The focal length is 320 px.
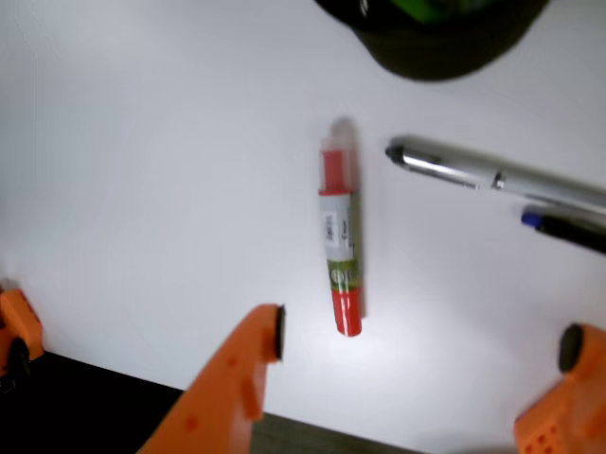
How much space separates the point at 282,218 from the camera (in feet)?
0.770

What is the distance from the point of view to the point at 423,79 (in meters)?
0.175

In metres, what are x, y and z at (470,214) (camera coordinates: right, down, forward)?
(0.090, -0.011, 0.186)

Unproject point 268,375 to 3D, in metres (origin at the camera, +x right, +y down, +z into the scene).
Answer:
(-0.039, 0.122, 0.277)

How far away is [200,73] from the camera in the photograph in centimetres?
23.0

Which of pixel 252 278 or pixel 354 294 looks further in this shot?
pixel 252 278

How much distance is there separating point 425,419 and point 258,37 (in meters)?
0.284

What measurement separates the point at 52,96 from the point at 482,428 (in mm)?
442

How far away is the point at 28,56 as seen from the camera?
0.953 feet

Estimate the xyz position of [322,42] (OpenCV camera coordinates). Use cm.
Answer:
(0.5, -11.5, 19.5)

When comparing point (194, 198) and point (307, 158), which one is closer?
point (307, 158)

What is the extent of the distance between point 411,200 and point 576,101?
0.091 metres

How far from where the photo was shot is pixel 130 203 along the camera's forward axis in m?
0.291

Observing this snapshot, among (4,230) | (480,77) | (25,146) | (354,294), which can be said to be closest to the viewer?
(480,77)

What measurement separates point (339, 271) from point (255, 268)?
0.262 feet

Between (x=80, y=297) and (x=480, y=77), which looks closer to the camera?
(x=480, y=77)

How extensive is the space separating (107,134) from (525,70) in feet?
1.011

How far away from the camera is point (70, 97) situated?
28.5 centimetres

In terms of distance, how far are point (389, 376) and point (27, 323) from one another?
44.8 centimetres

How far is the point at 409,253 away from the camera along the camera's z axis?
20.5 cm

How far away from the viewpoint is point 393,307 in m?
0.219

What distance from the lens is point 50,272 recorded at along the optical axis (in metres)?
0.373

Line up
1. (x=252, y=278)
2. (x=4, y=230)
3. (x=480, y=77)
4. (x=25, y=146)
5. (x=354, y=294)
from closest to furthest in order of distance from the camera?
(x=480, y=77), (x=354, y=294), (x=252, y=278), (x=25, y=146), (x=4, y=230)
